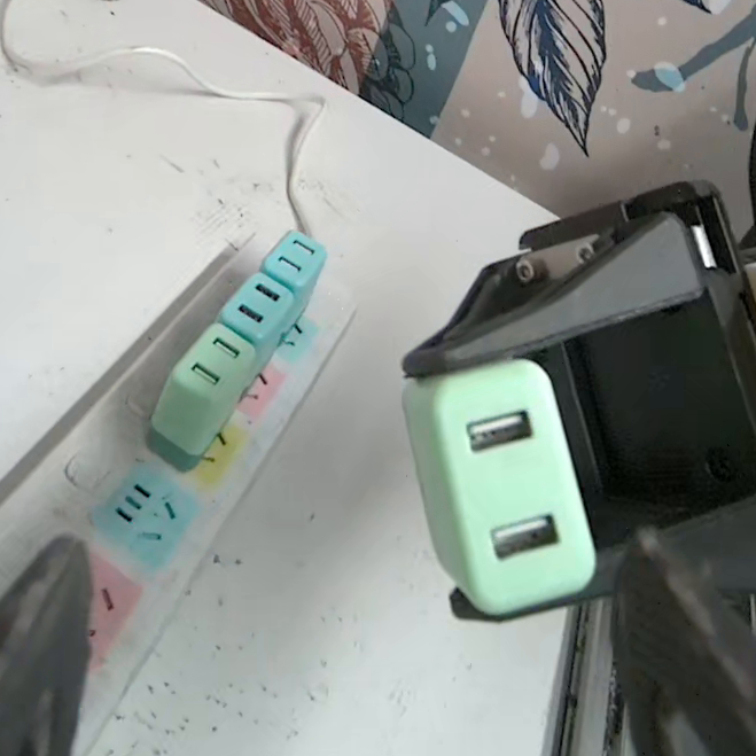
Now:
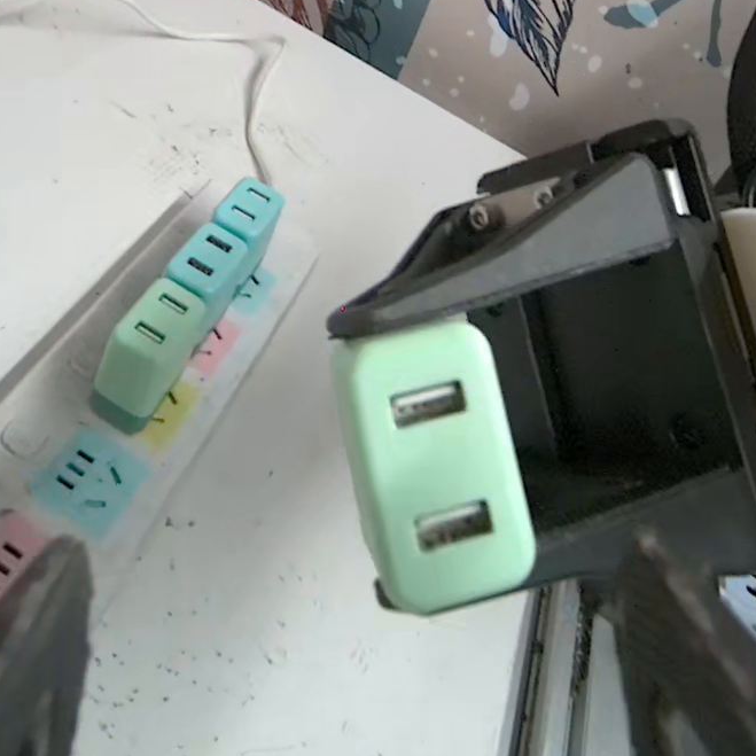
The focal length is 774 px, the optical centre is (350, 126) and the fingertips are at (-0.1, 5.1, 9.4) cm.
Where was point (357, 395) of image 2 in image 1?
[438, 424]
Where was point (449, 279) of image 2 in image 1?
[507, 324]
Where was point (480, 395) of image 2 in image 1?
[544, 424]
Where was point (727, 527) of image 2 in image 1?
out of view
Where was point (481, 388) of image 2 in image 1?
[544, 418]
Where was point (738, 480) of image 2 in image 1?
out of view
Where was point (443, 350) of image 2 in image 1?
[509, 385]
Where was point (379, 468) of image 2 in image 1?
[458, 486]
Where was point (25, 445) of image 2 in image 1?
[88, 478]
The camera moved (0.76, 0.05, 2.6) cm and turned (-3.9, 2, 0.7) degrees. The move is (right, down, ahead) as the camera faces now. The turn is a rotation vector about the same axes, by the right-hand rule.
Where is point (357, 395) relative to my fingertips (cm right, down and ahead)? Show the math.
Same point in image 1: (438, 424)
Lens distortion: small, but non-square pixels can throw off triangulation
Estimated depth ~ 12.8 cm
Right of the camera ~ 0.1 cm
Down from the camera ~ 4.2 cm
Offset = (right, down, depth) - fingertips = (0.1, 4.2, 12.8) - (-0.1, 5.1, 9.4) = (0.2, -0.9, 3.4) cm
Between the fingers? no
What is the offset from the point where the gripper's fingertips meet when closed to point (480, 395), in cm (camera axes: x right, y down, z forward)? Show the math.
Same point in image 1: (544, 424)
Lens distortion: small, but non-square pixels can throw off triangulation
Estimated depth ~ 12.8 cm
Right of the camera ~ 2.1 cm
Down from the camera ~ 4.2 cm
Offset = (right, down, depth) - fingertips = (2.1, 4.2, 12.8) - (-0.1, 5.1, 9.4) = (2.2, -0.9, 3.4) cm
Between the fingers? no
